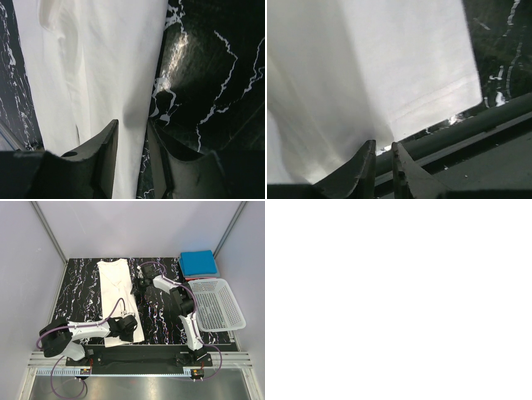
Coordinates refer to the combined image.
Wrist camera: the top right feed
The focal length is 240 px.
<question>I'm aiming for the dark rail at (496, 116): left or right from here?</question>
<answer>Easy: right.</answer>
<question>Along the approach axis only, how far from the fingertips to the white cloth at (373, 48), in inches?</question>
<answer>Approximately 1.2 in.</answer>
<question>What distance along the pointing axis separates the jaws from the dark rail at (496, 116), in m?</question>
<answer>The dark rail at (496, 116) is 0.044 m ahead.</answer>
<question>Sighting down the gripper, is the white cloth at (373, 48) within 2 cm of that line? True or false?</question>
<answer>false</answer>
